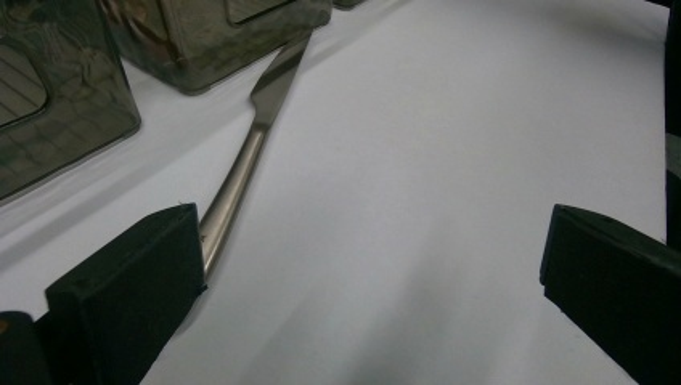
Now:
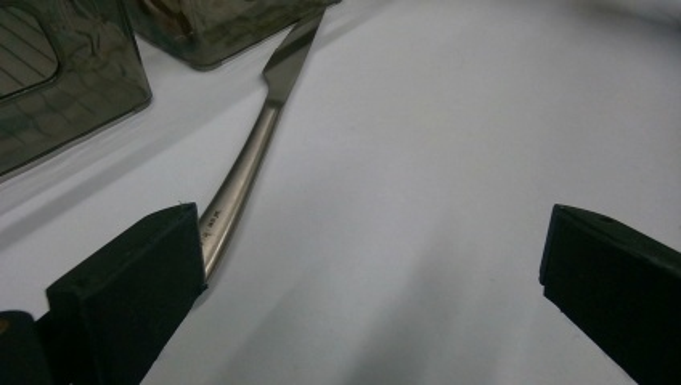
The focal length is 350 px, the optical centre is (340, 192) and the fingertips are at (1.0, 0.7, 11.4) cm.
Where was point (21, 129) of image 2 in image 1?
[12, 158]
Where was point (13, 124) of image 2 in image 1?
[4, 154]
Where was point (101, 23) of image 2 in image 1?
[91, 53]
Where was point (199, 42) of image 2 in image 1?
[188, 67]
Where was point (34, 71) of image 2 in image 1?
[28, 101]
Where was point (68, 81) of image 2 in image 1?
[58, 110]
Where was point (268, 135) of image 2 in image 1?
[255, 158]
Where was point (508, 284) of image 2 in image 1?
[502, 291]
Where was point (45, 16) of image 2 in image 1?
[34, 52]
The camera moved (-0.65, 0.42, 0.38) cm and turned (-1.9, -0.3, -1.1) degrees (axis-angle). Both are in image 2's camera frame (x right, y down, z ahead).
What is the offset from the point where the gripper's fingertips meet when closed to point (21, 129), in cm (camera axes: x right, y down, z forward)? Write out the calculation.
Same point in image 1: (12, 158)
Lens distortion: small, but there's too little parallax to triangulate reliably
Estimated depth: about 13.8 cm
Right of the camera = (x - centre x) * depth / focal length = (21 - 340) * 13.8 / 350 = -12.6 cm
Down from the camera = (y - centre y) * depth / focal length = (129 - 192) * 13.8 / 350 = -2.5 cm
From the fingertips = (right, down, depth) - fingertips = (-12.6, -2.5, 13.8) - (1.0, 0.7, 11.4) = (-13.6, -3.2, 2.4) cm
If I closed now, would that point be between the fingertips? no
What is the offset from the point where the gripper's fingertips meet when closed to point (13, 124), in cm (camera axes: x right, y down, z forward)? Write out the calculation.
Same point in image 1: (4, 154)
Lens distortion: small
Corrected for the turn = (4, 154) rotated by (1.9, 0.3, 1.1) degrees = (7, 136)
Parallax in y = 136 - 124 = 12 px
Pixels from centre = 136 - 192 = -56 px
Depth = (focal length * move down - pixels from centre * move ahead) / parallax = (350 * 0.42 - (-56) * 0.38) / 12 = (147 - (-21.28)) / 12 = 168.28 / 12 = 14.0 cm
Right of the camera = (x - centre x) * depth / focal length = (13 - 340) * 14.0 / 350 = -13.1 cm
Down from the camera = (y - centre y) * depth / focal length = (124 - 192) * 14.0 / 350 = -2.7 cm
From the fingertips = (right, down, depth) - fingertips = (-13.1, -2.7, 14.0) - (1.0, 0.7, 11.4) = (-14.1, -3.4, 2.6) cm
If I closed now, would that point be between the fingertips? no
